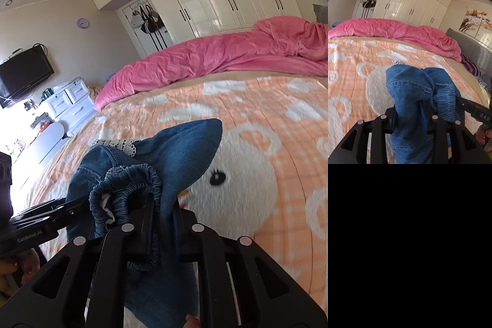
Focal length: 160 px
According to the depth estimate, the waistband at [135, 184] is 0.122 m from the camera.
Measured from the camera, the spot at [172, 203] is 0.107 m away.
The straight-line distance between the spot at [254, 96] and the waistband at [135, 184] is 0.407 m.
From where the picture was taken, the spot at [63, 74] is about 1.460 m away.
